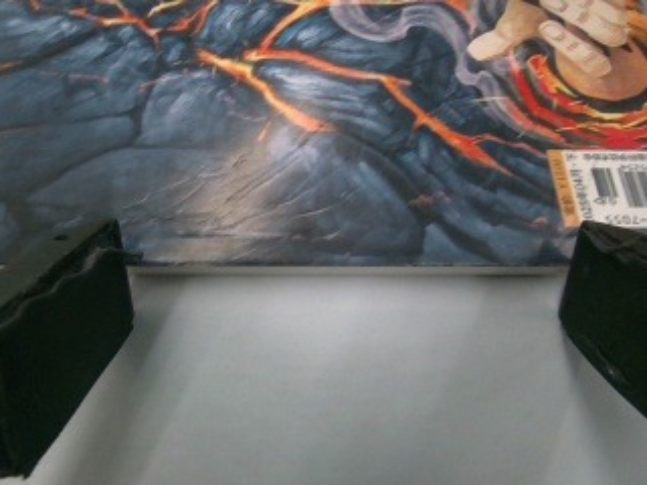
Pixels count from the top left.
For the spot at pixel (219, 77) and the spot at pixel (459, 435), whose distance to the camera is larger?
The spot at pixel (219, 77)
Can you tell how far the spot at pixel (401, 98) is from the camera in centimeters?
Approx. 11.0 cm
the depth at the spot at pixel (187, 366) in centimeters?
Approx. 9.2 cm
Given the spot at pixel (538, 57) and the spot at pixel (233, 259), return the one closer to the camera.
The spot at pixel (233, 259)
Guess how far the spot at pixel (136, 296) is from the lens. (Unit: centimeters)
Approx. 9.7 cm
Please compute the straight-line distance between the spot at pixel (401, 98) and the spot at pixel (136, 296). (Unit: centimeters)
Approx. 7.9 cm
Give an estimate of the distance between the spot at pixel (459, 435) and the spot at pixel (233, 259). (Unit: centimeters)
Approx. 5.9 cm
